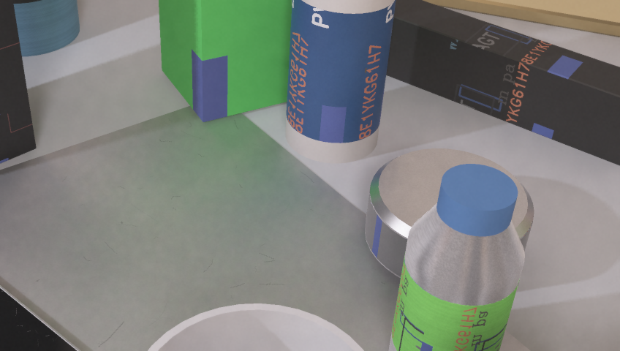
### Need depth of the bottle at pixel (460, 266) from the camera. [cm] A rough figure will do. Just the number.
34

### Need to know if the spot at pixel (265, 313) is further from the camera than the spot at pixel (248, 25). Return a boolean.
false

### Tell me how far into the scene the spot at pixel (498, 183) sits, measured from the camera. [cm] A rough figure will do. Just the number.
34

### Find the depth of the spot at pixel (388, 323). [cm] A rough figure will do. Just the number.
42

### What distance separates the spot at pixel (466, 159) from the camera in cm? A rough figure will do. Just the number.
47

